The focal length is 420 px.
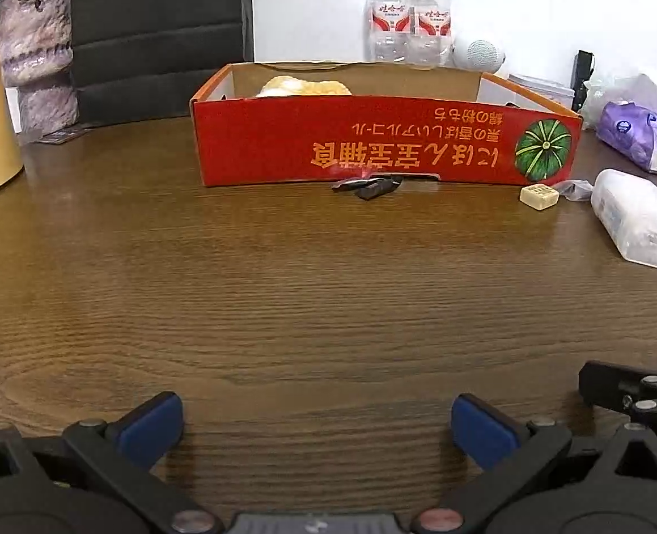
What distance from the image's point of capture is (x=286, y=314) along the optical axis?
0.665ft

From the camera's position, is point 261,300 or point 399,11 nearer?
point 261,300

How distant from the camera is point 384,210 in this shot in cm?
29.6

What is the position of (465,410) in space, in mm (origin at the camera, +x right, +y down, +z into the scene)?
(45, 46, 127)

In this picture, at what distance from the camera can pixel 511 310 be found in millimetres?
207

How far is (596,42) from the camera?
585mm

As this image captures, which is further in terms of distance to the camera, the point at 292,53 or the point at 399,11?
the point at 292,53

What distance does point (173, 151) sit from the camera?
0.405 metres

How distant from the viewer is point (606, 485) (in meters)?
0.058

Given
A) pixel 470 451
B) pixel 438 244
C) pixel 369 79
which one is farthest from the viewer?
pixel 369 79

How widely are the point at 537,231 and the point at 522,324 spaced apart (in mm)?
112

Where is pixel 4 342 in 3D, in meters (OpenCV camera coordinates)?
(-0.175, 0.038, 0.177)

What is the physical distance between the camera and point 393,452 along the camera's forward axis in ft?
0.465

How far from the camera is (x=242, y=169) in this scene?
0.318 metres

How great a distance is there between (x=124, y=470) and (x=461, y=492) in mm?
64

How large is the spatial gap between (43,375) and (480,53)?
0.647 meters

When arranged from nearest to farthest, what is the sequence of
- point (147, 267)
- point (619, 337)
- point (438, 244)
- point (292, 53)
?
point (619, 337) → point (147, 267) → point (438, 244) → point (292, 53)

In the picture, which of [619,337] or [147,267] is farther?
[147,267]

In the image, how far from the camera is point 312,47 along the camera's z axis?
0.605 metres

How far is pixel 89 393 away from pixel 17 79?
56.3cm

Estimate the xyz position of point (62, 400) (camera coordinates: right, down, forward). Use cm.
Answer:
(-11.6, 5.6, 15.2)

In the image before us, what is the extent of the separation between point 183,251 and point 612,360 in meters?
0.249

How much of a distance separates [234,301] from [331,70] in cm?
37.9
